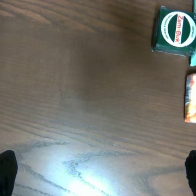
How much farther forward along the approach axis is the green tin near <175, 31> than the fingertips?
21.1 centimetres
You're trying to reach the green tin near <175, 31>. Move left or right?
right
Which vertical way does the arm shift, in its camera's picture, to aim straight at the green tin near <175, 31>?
up
